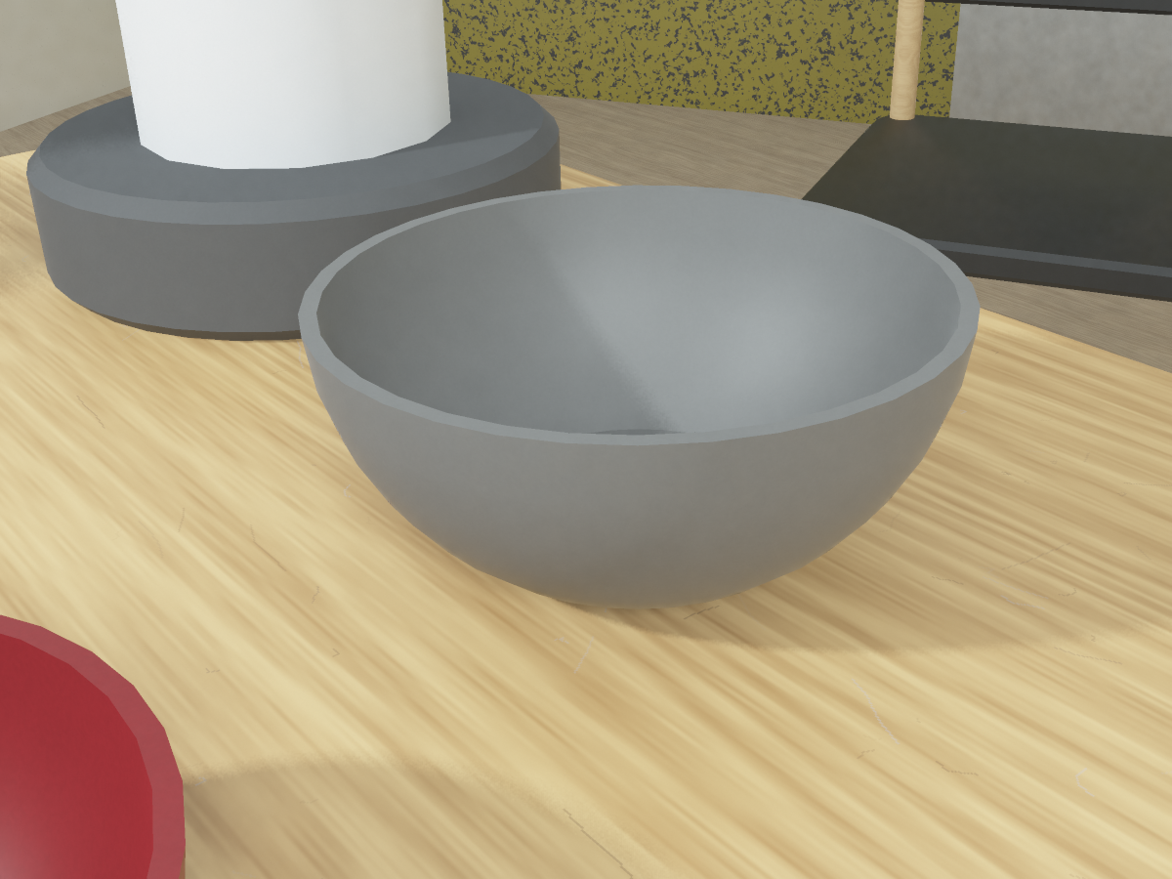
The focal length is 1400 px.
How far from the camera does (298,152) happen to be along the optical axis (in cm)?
34.6

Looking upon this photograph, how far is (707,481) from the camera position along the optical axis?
7.57 inches

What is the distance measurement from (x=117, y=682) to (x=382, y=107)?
22.4 cm

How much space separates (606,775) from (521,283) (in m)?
0.117

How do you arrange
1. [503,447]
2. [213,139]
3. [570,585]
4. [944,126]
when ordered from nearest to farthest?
[503,447] < [570,585] < [213,139] < [944,126]

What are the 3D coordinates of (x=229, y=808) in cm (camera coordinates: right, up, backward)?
(-5.0, -5.2, -19.7)

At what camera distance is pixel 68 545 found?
10.23 inches

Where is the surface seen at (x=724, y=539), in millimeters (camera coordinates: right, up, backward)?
(20, -14, -201)

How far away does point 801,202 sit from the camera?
275 millimetres

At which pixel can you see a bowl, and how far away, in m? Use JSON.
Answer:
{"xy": [638, 359], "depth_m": 0.289}

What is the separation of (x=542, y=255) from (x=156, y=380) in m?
0.100

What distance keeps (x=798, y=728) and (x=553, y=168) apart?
0.207 m

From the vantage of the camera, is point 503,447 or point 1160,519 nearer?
point 503,447

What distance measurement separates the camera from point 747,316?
28.4 cm

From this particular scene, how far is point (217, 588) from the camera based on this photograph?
0.807ft

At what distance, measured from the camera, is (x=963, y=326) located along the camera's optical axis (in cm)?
22.0

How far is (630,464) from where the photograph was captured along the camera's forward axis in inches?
7.48

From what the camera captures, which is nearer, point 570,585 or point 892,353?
point 570,585
